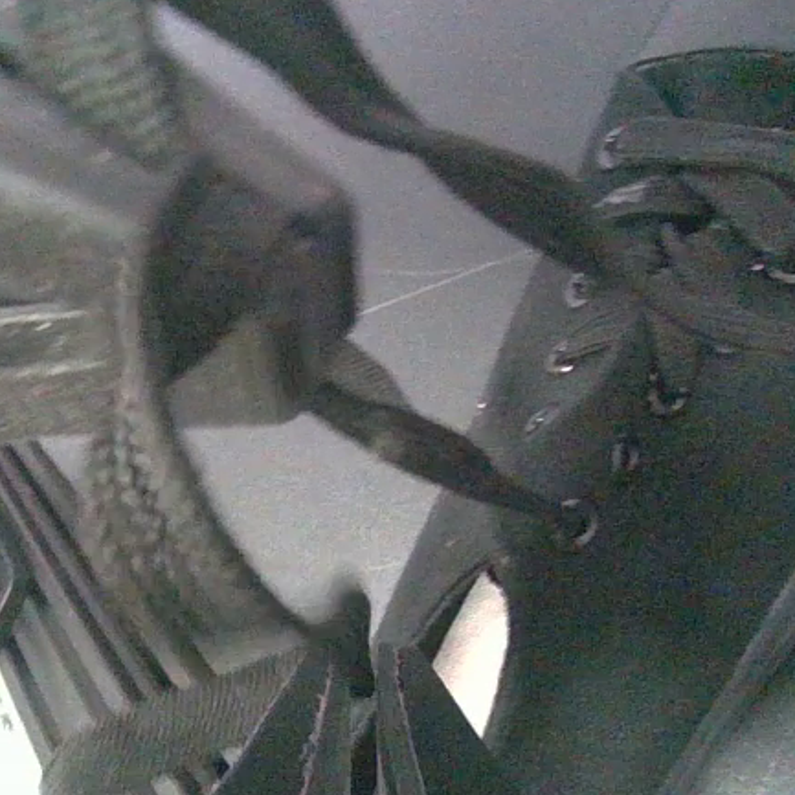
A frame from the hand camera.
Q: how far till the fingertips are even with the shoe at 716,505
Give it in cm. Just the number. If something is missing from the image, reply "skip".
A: 3.8
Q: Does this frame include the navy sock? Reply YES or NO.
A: NO
